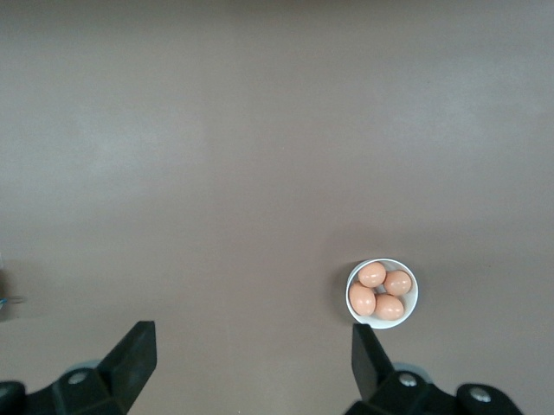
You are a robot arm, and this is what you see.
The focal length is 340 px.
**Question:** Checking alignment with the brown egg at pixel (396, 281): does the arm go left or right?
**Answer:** right

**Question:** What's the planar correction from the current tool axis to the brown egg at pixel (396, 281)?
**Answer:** right: 8.1 inches and down: 4.0 inches

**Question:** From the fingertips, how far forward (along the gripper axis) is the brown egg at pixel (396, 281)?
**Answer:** 14.5 inches

